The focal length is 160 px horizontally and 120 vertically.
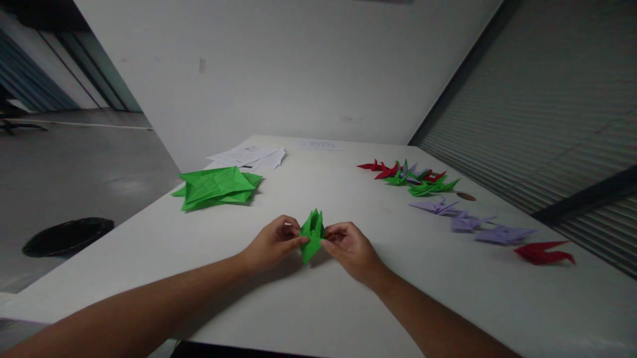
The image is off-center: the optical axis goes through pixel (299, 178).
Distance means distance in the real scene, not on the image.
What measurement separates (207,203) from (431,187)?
740 millimetres

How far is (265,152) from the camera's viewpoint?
0.799 meters

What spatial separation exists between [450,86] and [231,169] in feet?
4.262

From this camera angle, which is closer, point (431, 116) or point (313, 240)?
point (313, 240)

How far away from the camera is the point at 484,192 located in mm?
615

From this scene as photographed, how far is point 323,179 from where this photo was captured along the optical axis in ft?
2.016

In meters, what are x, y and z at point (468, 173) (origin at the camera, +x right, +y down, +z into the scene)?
(0.788, -0.034, 0.735)

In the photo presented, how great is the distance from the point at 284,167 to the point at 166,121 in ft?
3.622

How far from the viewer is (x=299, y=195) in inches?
20.76

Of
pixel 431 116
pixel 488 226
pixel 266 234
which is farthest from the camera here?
pixel 431 116

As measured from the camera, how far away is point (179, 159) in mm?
1316

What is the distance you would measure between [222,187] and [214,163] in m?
0.261

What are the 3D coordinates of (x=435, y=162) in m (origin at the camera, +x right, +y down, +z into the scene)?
(0.730, -0.121, 0.852)

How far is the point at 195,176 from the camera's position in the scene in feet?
1.782

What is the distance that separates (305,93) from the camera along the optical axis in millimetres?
1045

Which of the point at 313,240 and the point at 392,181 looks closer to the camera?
the point at 313,240

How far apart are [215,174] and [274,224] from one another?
1.295 ft

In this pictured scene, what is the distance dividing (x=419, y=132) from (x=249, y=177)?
3.880ft

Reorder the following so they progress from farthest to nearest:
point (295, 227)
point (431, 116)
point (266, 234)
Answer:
point (431, 116) > point (295, 227) > point (266, 234)

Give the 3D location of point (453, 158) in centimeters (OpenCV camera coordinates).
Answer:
(80.0, -14.2, 82.1)

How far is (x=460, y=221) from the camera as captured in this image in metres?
0.437

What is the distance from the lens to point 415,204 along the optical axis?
50.7cm

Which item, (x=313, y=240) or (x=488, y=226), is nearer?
(x=313, y=240)
